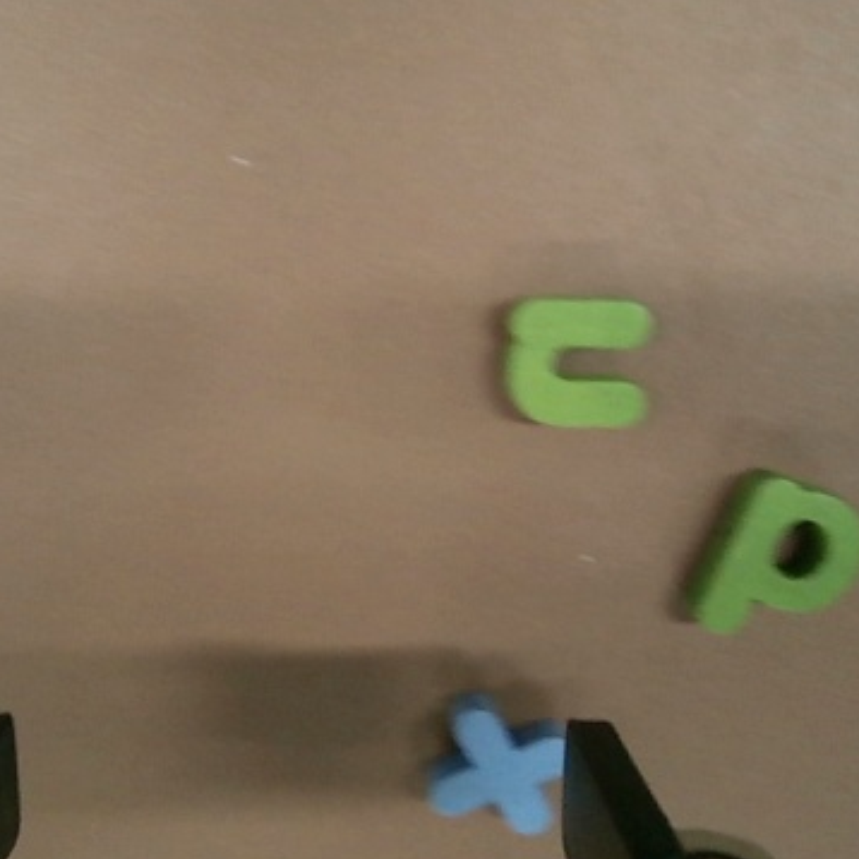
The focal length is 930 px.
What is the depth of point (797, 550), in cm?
17.8
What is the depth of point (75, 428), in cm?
17.8
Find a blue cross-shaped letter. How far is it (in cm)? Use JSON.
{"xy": [502, 769], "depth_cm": 18.2}
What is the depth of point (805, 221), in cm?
16.7
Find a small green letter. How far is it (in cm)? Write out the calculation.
Pixel: (790, 543)
Edges: (715, 535), (839, 595)
Size in pixels = sqrt((839 - 715)^2 + (595 - 535)^2) = 138 px
Physical size ≈ 2.5 cm
Depth = focal length * physical size / size in pixels = 930 * 2.5 / 138 = 16.8 cm
